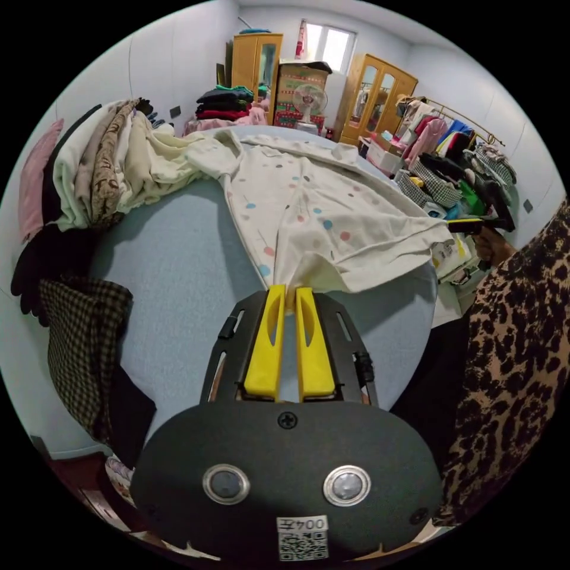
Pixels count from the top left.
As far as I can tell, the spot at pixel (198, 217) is 14 in from the camera.
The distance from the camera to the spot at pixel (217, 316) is 10 in.
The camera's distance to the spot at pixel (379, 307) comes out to 12 in.
